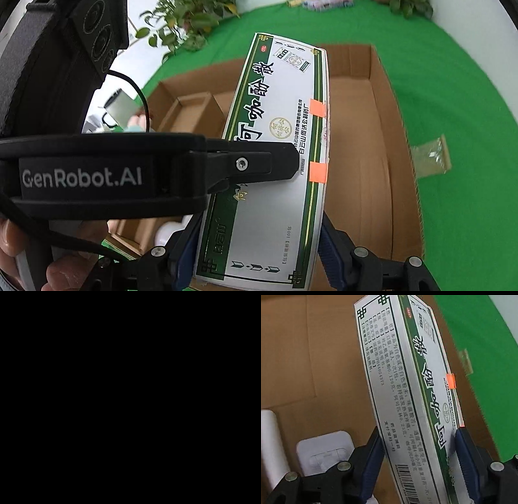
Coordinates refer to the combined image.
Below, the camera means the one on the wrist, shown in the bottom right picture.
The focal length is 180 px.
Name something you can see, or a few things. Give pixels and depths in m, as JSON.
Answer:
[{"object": "medicine box", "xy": [406, 391], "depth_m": 0.100}]

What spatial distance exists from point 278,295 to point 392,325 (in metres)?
0.25

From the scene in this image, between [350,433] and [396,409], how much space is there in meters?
0.13

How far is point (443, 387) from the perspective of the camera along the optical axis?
120 millimetres

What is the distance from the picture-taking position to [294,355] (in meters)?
0.22

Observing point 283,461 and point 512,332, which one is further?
point 512,332

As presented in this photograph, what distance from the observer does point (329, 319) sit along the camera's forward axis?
24.5 centimetres

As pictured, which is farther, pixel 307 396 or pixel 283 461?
pixel 307 396

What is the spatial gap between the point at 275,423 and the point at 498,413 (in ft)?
1.27

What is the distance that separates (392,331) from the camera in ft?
0.34

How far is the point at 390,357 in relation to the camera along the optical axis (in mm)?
105

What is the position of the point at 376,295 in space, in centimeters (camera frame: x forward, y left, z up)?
(10.9, 1.1, 6.9)

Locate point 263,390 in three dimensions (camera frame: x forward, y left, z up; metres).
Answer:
(0.190, 0.158, 0.007)

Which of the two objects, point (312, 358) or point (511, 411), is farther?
point (511, 411)

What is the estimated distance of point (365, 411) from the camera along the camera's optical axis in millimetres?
231

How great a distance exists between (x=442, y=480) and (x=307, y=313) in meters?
0.27

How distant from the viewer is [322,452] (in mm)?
180

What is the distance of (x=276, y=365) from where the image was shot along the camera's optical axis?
0.667ft
